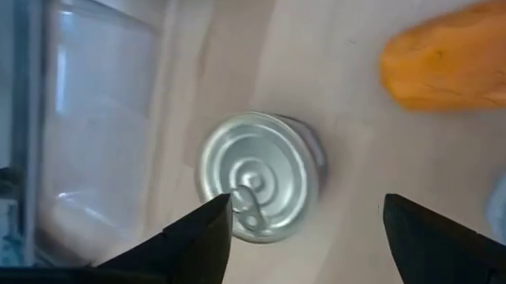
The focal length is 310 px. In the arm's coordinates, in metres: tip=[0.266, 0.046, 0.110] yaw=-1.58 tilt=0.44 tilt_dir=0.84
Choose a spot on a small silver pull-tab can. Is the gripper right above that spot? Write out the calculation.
Small silver pull-tab can: pixel (260, 175)
Going straight down, the gripper lands at: (341, 173)
Gap right in the picture ~ -0.046 m
Gap up in the picture ~ 0.001 m
Picture right, in the arm's axes = (cos(yaw), sin(yaw)) = (cos(-1.58), sin(-1.58)) = (-0.009, -1.000)
Picture up, in the arm's axes = (-sin(yaw), cos(yaw)) = (1.000, -0.009)
Move = gap right * picture right + gap up * picture up = -0.046 * (-0.009, -1.000) + 0.001 * (1.000, -0.009) = (0.001, 0.046) m
New position = tip + move = (0.266, 0.046) + (0.001, 0.046) = (0.267, 0.092) m
Length of the move = sqrt(0.001**2 + 0.046**2) = 0.046 m
Lined up (within 0.02 m)? 0.046 >= 0.02, so no
